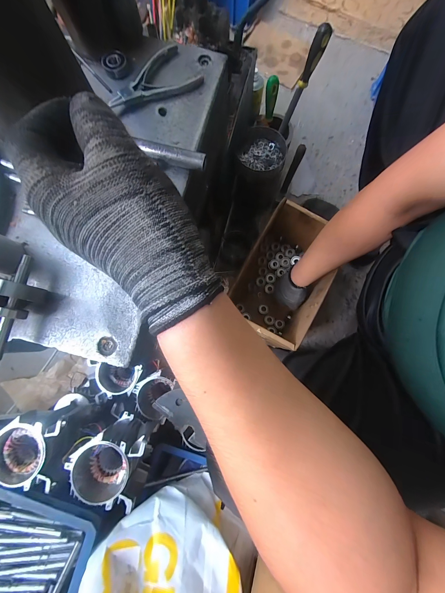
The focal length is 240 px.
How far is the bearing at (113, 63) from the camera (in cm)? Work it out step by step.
Opposite edges: (108, 54), (124, 77)
Real size ≈ 4.0 cm
Apparent size = √((124 − 108)² + (77 − 54)²) = 28 px
Depth = focal length × real size / apparent size = 240 × 4.0 / 28 = 34.3 cm
